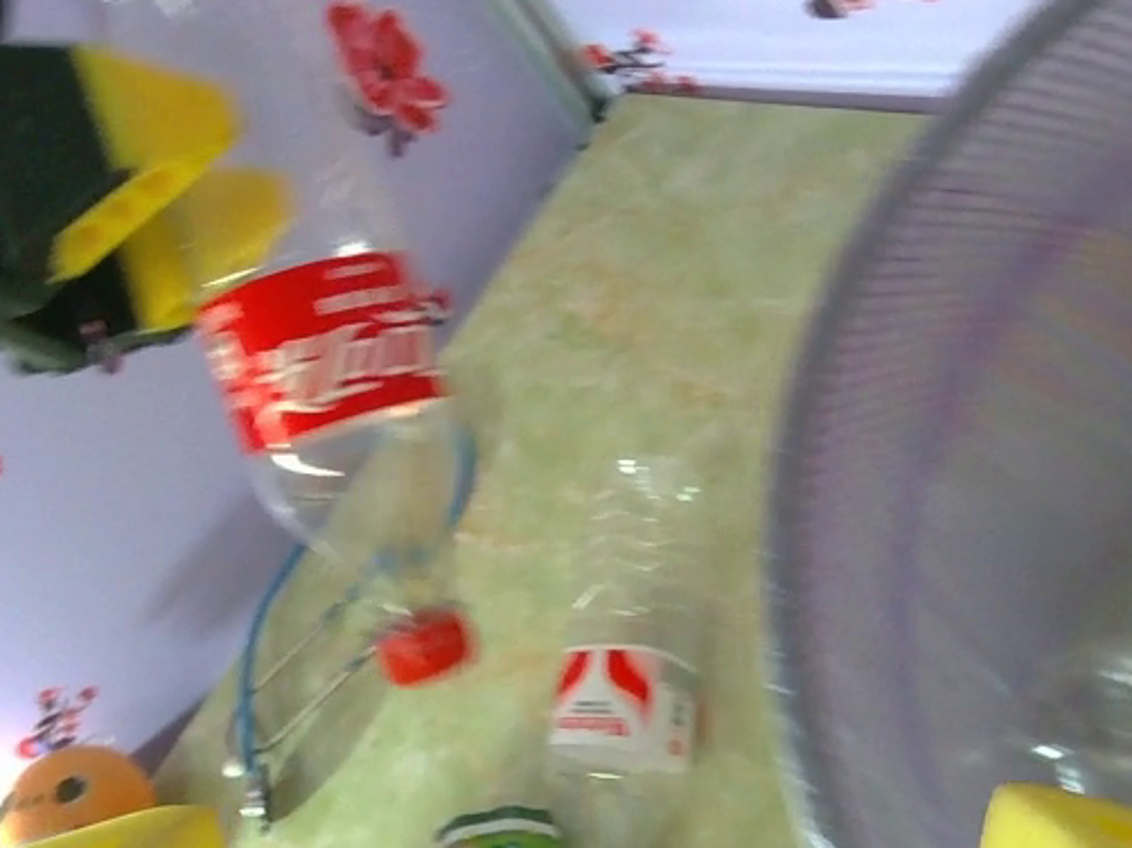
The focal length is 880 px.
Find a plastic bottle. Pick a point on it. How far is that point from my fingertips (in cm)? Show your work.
Where the fingertips would meet: at (602, 837), depth ≈ 9.3 cm
Plastic bottle: at (321, 323), depth ≈ 26.8 cm
Ahead = object depth − fingertip depth = 26.8 − 9.3 = 17.5 cm
Right of the fingertips ≈ -8.3 cm
Down from the fingertips ≈ -8.8 cm
Total distance = √(ahead² + right² + down²) = √(17.5² + (-8.3)² + (-8.8)²) = 21.3 cm
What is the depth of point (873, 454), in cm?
17.6
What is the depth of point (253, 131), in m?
0.296
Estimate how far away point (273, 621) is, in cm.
68.6
